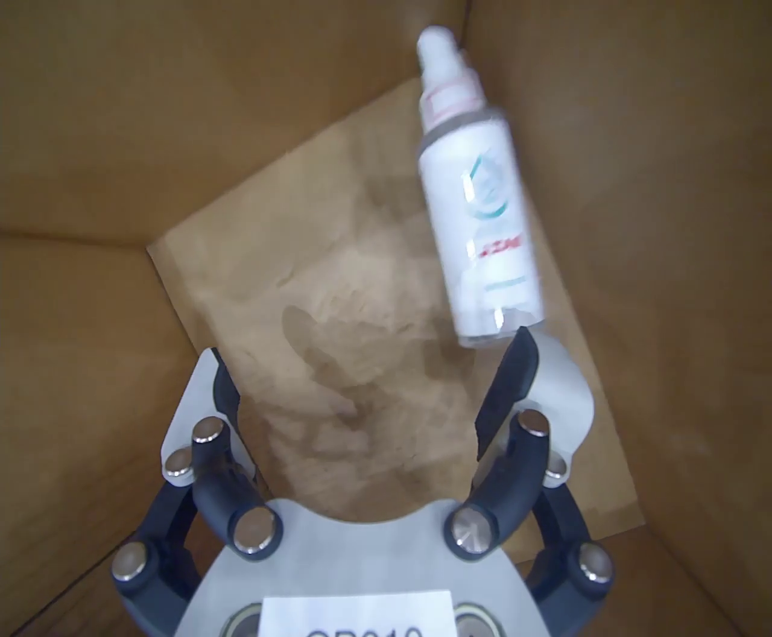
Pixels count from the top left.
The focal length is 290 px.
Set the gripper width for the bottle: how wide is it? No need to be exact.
41 millimeters
